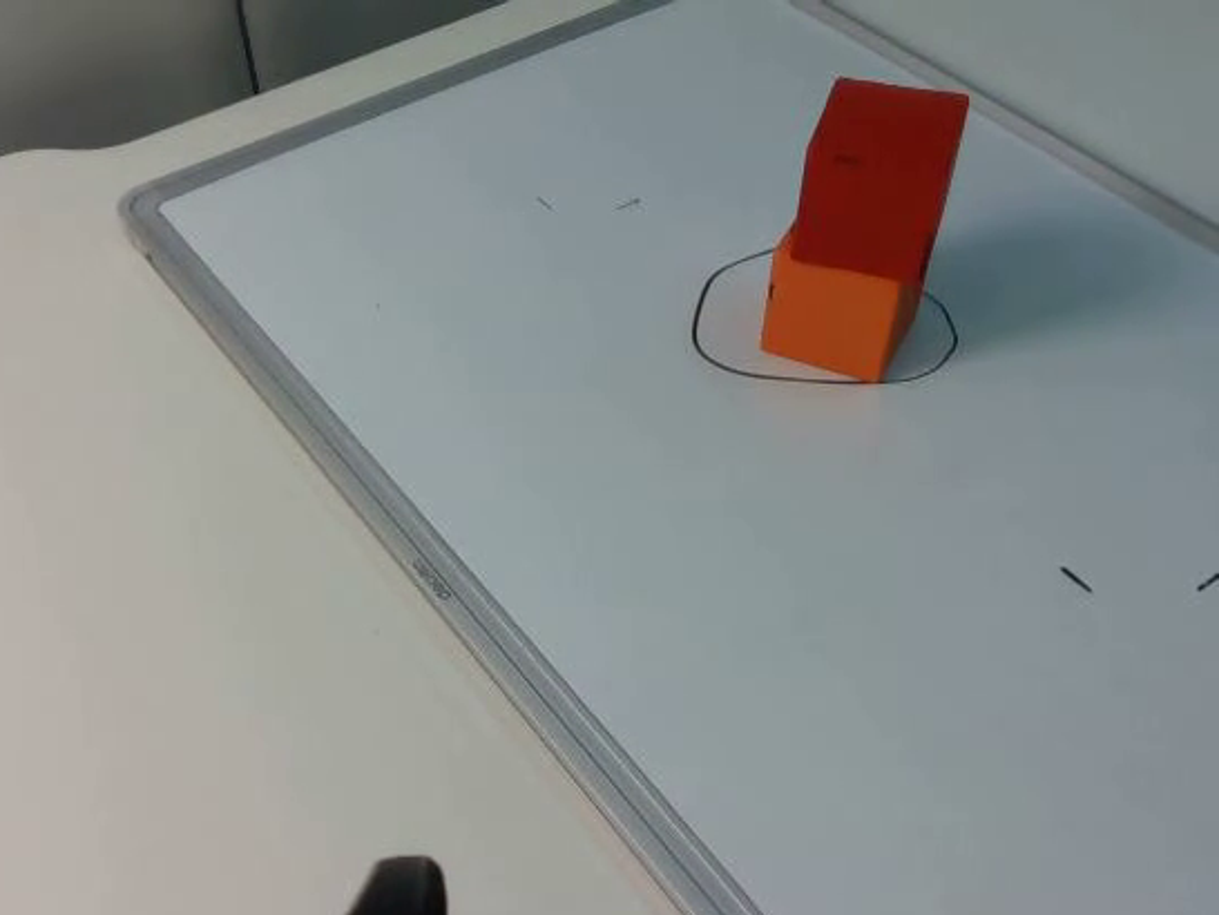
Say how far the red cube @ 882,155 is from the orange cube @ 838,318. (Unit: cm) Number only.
6.9
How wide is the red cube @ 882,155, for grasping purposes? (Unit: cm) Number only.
5.0
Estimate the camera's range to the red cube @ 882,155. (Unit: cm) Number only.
48.5
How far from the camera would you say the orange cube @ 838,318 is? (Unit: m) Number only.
0.534
